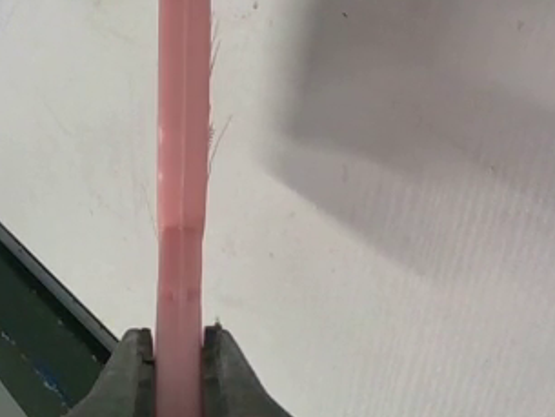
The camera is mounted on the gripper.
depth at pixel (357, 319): 29.7 centimetres.
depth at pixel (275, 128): 30.6 centimetres.
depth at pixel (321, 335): 31.4 centimetres.
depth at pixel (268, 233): 32.4 centimetres.
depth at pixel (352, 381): 30.6 centimetres.
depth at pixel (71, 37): 41.0 centimetres.
